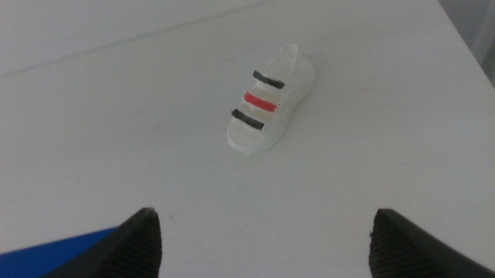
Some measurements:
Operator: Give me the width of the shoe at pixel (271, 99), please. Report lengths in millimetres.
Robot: roughly 53 millimetres
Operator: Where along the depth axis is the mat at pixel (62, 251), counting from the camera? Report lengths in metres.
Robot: Close to 0.361 metres.
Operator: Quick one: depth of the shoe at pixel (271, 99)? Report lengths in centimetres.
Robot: Around 34.8 centimetres.
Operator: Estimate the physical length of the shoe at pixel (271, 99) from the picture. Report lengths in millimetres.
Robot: It's 126 millimetres long.
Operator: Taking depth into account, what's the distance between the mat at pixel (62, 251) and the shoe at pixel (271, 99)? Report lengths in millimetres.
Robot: It comes to 265 millimetres.
